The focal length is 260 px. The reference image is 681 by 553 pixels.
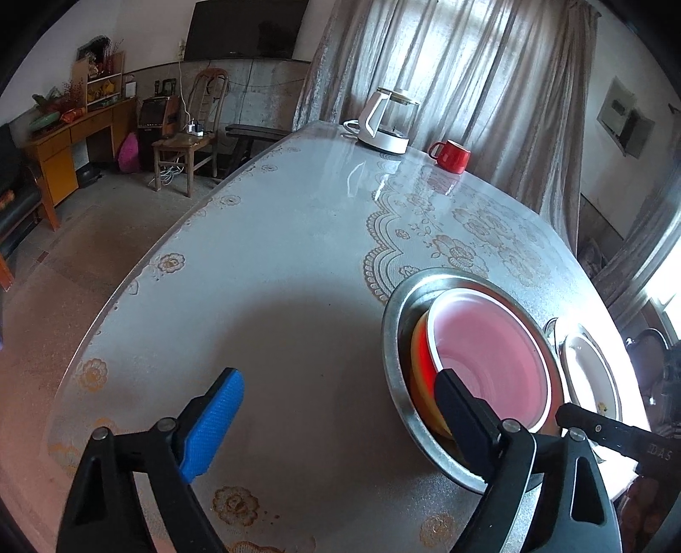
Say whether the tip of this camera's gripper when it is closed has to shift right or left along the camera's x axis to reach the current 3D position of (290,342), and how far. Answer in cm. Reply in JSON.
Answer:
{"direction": "left", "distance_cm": 3.4}

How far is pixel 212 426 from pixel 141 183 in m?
2.480

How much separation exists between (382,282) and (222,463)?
0.676 ft

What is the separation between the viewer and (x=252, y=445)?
0.427ft

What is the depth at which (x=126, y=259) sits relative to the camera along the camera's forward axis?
1125 mm

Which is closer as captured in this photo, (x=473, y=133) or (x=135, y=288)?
(x=135, y=288)

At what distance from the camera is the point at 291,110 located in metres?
1.597

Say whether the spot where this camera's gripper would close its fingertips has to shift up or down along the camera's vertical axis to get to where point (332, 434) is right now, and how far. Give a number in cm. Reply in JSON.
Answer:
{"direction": "down", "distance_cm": 5.1}

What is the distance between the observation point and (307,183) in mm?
358

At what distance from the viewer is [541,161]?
125.7cm

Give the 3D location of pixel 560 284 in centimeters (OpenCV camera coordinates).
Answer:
(48.4, -2.8, 41.5)

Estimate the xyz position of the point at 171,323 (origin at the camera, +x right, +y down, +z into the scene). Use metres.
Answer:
(-0.124, 0.020, 0.165)

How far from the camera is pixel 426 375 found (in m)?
0.132

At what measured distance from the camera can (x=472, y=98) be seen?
1244 mm

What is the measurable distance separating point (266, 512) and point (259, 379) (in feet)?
0.286

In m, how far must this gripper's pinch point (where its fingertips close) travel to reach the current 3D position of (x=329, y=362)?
0.052

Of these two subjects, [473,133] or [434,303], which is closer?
[434,303]

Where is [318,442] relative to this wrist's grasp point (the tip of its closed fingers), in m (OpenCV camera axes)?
(-0.012, 0.054, 0.011)

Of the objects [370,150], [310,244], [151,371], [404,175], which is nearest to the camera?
[151,371]

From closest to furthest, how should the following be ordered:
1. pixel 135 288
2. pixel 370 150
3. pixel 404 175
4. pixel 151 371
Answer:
pixel 151 371, pixel 135 288, pixel 404 175, pixel 370 150

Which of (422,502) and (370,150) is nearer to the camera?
(422,502)

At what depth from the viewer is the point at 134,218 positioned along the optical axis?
1.349 meters

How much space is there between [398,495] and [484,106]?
210.0cm

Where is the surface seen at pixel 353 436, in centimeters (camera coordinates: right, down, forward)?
(0.9, 8.8, 15.0)

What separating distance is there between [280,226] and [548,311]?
16.51 inches

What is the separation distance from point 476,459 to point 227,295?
0.195 metres

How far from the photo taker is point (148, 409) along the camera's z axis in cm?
12.1
